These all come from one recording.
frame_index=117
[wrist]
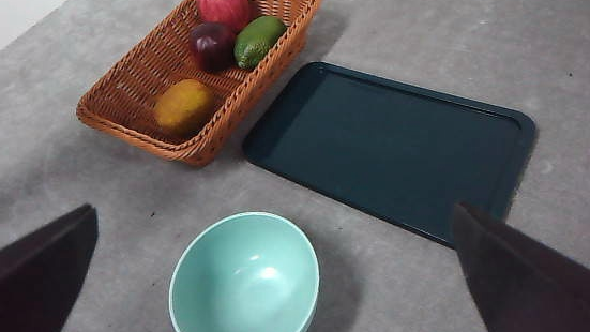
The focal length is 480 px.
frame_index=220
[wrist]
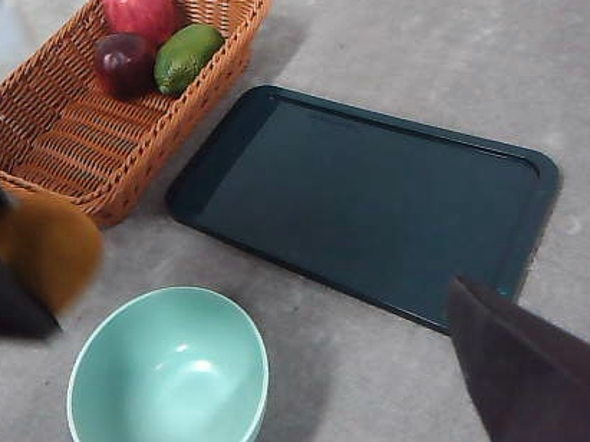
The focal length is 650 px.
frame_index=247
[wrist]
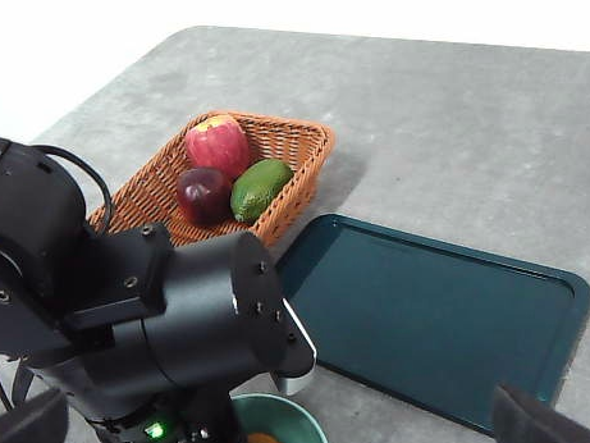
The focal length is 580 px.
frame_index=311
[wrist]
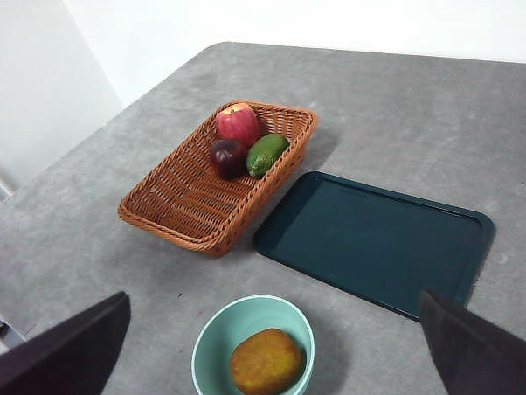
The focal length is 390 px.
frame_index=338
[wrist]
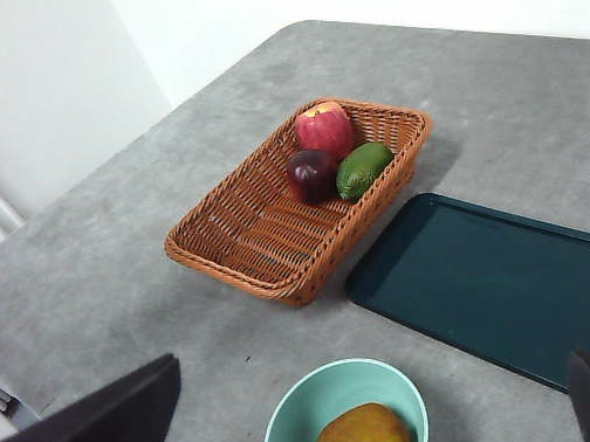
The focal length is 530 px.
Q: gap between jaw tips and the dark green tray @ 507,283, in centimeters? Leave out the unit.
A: 39.1
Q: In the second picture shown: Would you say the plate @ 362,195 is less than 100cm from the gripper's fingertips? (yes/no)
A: yes
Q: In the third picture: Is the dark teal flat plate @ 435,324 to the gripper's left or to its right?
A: right
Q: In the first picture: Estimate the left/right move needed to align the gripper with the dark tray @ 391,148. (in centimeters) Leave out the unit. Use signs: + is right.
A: +12.0
